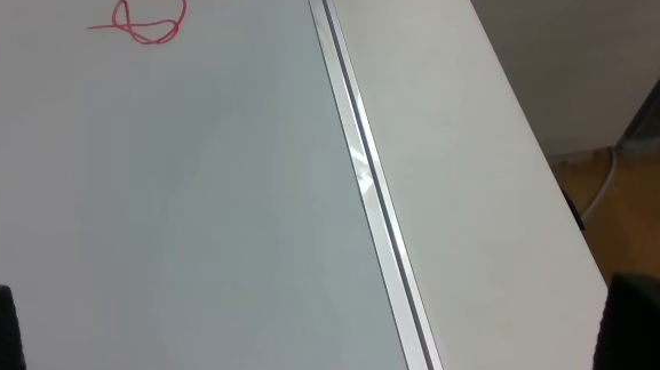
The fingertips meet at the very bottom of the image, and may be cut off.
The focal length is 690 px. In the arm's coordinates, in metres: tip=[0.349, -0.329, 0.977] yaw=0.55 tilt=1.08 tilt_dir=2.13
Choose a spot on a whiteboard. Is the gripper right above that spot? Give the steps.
Whiteboard: at (156, 241)
Spot straight below the gripper: below the picture
Offset right in the picture ≈ -0.085 m
Offset up in the picture ≈ 0.172 m
Picture right, in the arm's axes = (cos(yaw), sin(yaw)) = (cos(0.55), sin(0.55)) = (0.853, 0.523)
Picture up, in the arm's axes = (-sin(yaw), cos(yaw)) = (-0.523, 0.853)
Move = offset right × picture right + offset up × picture up = -0.085 × (0.853, 0.523) + 0.172 × (-0.523, 0.853) = (-0.162, 0.102) m
Target = tip + move = (0.349, -0.329) + (-0.162, 0.102) = (0.187, -0.227) m
Distance to move = √((-0.162)² + 0.102²) = 0.191 m
Lined up (within 0.02 m)? 0.191 ≥ 0.02, so no
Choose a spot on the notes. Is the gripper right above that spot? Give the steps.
Notes: at (149, 16)
Spot straight below the gripper: below the picture
Offset right in the picture ≈ -0.110 m
Offset up in the picture ≈ 0.363 m
Picture right, in the arm's axes = (cos(yaw), sin(yaw)) = (cos(0.55), sin(0.55)) = (0.853, 0.523)
Picture up, in the arm's axes = (-sin(yaw), cos(yaw)) = (-0.523, 0.853)
Move = offset right × picture right + offset up × picture up = -0.110 × (0.853, 0.523) + 0.363 × (-0.523, 0.853) = (-0.284, 0.252) m
Target = tip + move = (0.349, -0.329) + (-0.284, 0.252) = (0.065, -0.077) m
Distance to move = √((-0.284)² + 0.252²) = 0.380 m
Lined up (within 0.02 m)? 0.380 ≥ 0.02, so no
